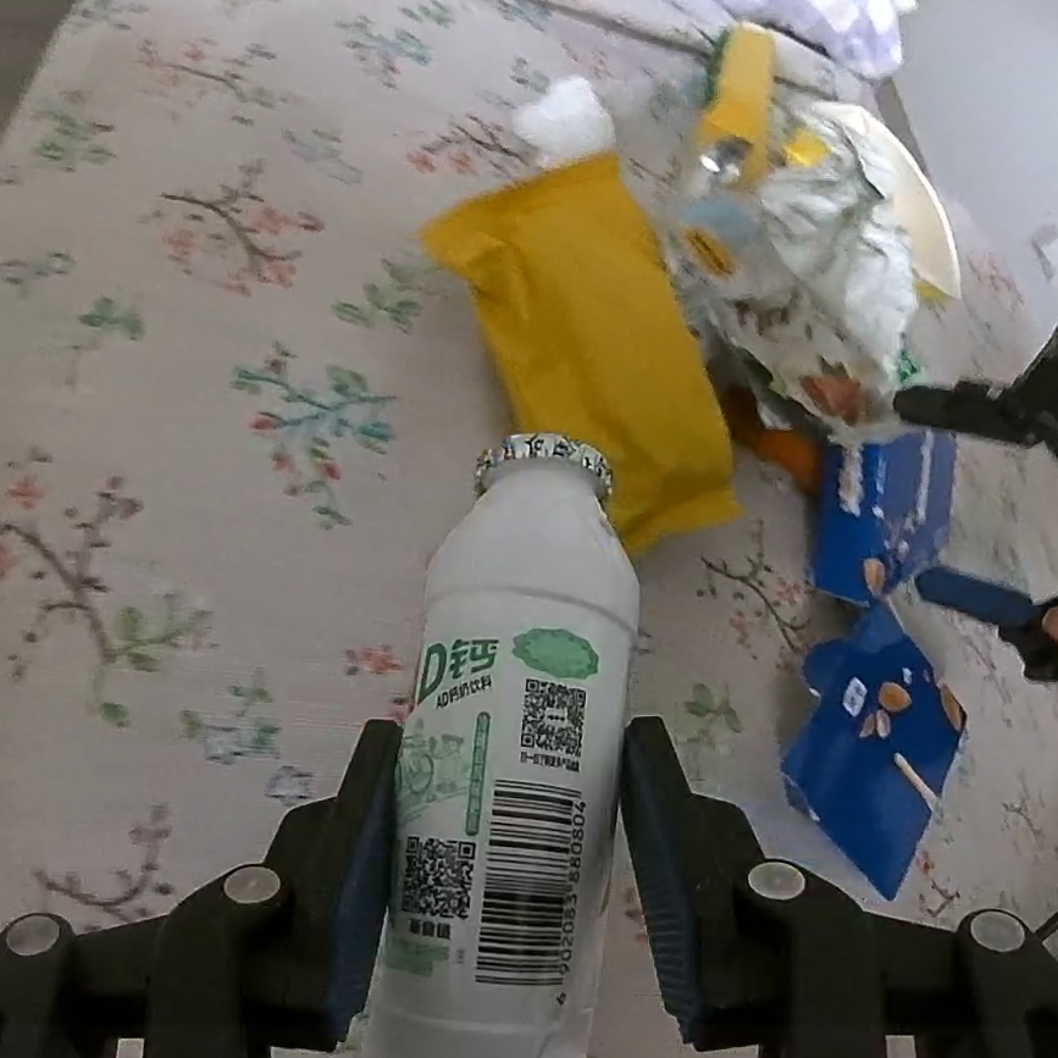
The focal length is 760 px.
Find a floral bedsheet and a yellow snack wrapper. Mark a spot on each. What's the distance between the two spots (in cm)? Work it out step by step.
Floral bedsheet: pixel (198, 411), depth ≈ 18.8 cm
Yellow snack wrapper: pixel (585, 330), depth ≈ 20.8 cm
Difference in the image plane ≈ 10.7 cm
Depth difference = 20.8 - 18.8 = 2.0 cm
Total distance = √(difference in the image plane² + depth difference²) = √(10.7² + 2.0²) = 10.9 cm
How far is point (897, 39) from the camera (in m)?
0.356
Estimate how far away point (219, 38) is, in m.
0.240
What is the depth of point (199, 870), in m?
0.149
